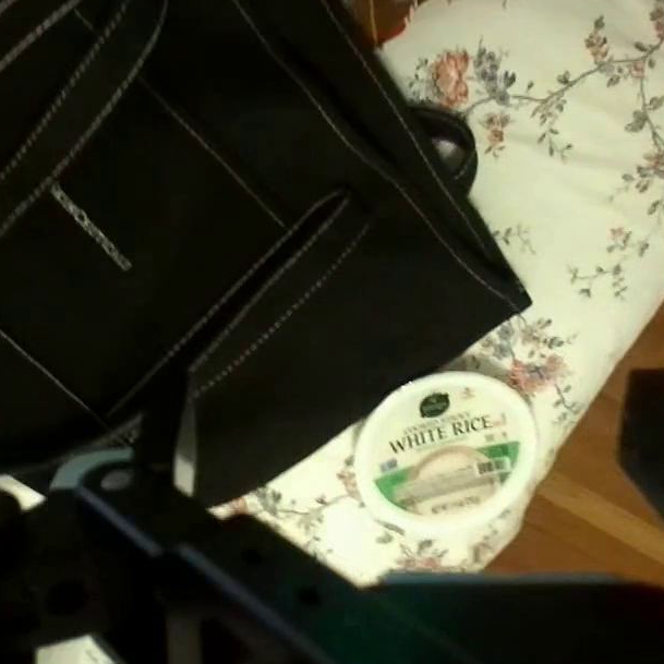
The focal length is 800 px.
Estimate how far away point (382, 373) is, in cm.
56.7
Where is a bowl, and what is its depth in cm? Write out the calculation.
Position in the image: (447, 454)
Edges: (354, 471), (535, 436)
Span in the image = sqrt((535 - 354)**2 + (471 - 436)**2) = 184 px
Actual span ~ 13.5 cm
Depth = focal length * actual span / span in the image = 800 * 13.5 / 184 = 58.7 cm
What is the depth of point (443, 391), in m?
0.574
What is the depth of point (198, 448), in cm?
55.6
